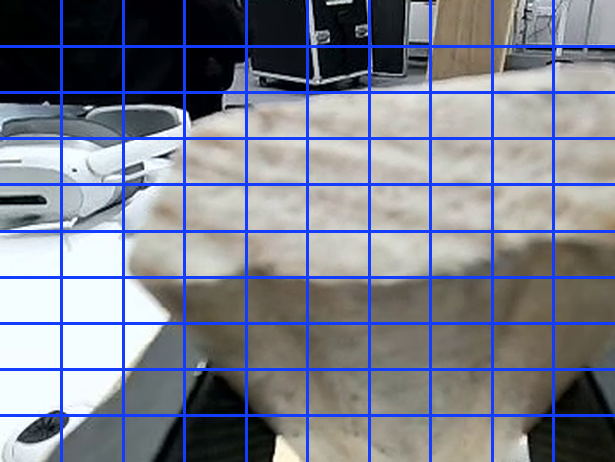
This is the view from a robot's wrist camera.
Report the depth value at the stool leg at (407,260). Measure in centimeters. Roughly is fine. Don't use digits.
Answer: Four centimetres.
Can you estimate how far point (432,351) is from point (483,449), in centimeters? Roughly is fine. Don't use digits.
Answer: Four centimetres.
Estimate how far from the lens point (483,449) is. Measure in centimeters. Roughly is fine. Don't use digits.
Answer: Eight centimetres.
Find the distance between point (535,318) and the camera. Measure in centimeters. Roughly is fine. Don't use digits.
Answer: Five centimetres.
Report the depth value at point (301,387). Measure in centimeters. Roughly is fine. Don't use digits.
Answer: Six centimetres.
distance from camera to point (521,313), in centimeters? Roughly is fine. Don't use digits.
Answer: Five centimetres.
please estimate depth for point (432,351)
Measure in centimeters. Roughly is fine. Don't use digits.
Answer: Five centimetres.
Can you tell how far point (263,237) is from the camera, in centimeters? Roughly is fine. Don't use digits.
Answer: Five centimetres.
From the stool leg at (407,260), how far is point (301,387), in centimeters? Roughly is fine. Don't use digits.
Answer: Three centimetres.
